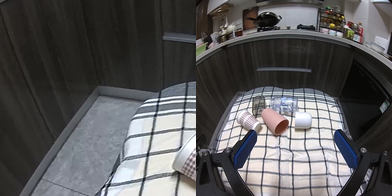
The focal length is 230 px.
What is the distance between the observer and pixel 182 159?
305mm

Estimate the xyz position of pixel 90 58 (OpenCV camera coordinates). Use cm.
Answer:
(-4.3, -21.3, 120.6)

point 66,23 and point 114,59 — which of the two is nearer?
point 66,23

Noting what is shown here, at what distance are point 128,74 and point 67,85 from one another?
319 mm

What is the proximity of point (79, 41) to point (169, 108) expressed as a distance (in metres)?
0.74

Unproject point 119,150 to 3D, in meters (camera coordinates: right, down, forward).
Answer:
(0.096, 0.243, 1.026)

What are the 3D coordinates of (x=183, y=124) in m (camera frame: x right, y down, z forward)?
(0.170, 0.051, 0.427)

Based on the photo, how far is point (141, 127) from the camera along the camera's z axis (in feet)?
1.47

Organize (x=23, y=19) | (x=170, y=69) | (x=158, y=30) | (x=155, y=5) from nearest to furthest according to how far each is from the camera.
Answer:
(x=23, y=19)
(x=155, y=5)
(x=158, y=30)
(x=170, y=69)

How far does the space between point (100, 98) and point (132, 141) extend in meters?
0.95

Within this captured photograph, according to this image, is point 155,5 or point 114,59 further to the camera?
point 114,59

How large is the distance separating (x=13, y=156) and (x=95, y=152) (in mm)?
398

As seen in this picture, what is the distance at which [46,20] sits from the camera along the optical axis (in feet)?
2.83

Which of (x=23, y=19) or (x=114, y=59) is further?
(x=114, y=59)

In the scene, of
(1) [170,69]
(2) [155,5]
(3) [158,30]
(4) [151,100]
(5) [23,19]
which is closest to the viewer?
(4) [151,100]

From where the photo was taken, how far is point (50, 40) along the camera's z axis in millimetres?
913

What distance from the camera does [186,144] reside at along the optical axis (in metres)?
0.31

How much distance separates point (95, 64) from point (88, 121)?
0.31 m

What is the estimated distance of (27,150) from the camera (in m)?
0.88

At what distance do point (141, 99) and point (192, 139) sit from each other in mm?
929

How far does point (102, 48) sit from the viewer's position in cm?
114.8

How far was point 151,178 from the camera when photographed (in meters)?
0.35

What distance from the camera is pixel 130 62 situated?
3.658 feet
